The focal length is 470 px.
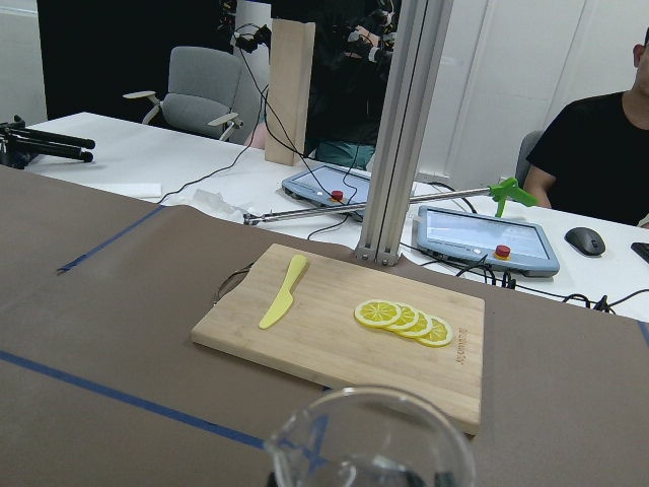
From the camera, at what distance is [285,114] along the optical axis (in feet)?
4.420

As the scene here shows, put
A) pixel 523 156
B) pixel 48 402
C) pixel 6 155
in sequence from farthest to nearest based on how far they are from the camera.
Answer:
pixel 523 156, pixel 6 155, pixel 48 402

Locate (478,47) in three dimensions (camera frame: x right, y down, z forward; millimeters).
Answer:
(748, -956, 2301)

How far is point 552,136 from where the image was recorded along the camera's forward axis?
1.556m

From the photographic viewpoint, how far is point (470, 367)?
541 millimetres

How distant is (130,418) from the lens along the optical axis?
44.9cm

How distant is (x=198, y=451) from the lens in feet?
1.399

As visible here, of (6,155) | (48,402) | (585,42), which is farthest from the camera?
(585,42)

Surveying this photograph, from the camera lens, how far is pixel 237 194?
118.7cm

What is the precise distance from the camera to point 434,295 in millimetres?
663

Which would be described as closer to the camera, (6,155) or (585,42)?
(6,155)

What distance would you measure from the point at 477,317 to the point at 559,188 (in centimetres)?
112.8

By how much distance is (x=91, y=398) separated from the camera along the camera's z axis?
0.465m

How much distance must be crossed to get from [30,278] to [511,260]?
857mm

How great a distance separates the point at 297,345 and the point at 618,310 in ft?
2.300

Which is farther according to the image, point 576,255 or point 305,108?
point 305,108

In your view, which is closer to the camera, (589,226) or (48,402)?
(48,402)

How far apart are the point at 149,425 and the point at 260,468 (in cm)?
11.5

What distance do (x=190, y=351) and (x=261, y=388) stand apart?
0.321ft

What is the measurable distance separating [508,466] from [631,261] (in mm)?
870

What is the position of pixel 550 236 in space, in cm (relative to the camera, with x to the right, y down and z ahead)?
(56.1, -1.2, 117.2)

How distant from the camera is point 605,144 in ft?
4.830

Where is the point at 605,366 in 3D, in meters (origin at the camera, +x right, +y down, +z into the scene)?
(0.358, 0.160, 0.598)
